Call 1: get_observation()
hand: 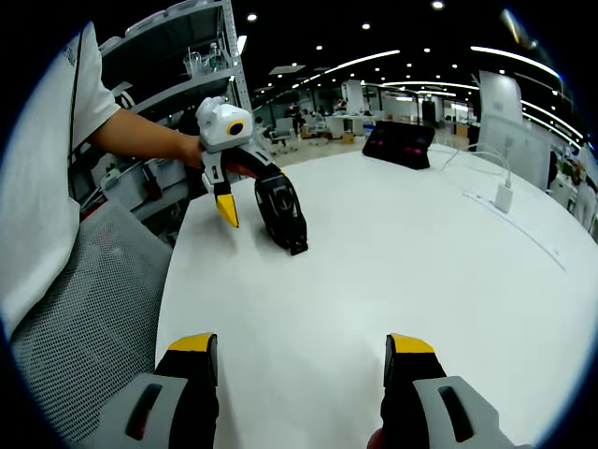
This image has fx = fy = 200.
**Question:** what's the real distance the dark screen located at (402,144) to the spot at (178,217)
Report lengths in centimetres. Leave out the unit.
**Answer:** 168.8

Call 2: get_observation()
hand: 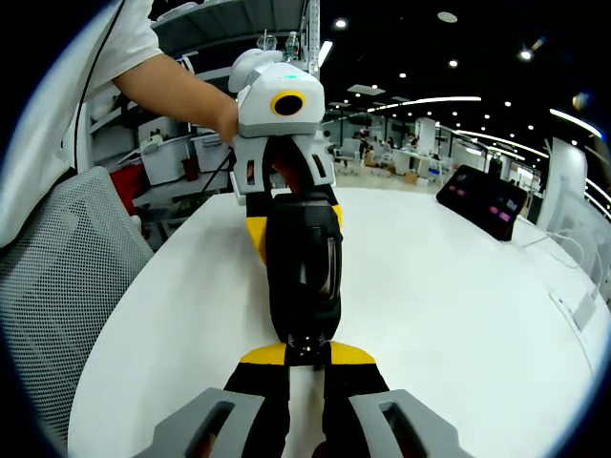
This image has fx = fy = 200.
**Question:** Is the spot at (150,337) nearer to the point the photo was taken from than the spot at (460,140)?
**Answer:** Yep

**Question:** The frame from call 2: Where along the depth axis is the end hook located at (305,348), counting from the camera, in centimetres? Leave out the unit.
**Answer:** 11.5

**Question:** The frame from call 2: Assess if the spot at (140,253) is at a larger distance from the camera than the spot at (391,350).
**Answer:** Yep

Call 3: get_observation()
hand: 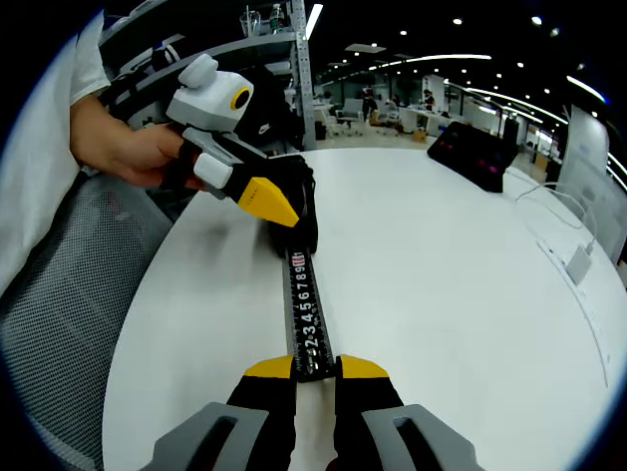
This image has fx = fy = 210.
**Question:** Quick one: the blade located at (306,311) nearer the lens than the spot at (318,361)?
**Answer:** Nope

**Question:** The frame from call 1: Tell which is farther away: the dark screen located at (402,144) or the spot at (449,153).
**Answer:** spot at (449,153)

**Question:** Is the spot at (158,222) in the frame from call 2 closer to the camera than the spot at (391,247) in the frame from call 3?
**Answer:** Nope

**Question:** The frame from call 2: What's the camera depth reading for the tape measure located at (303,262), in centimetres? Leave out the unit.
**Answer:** 11.1

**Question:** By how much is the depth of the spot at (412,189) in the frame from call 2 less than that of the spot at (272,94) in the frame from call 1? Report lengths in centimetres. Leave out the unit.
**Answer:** 121.0

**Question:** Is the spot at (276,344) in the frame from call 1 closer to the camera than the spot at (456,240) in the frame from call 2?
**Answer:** Yep

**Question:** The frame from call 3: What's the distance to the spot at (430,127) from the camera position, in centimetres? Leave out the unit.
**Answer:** 366.6

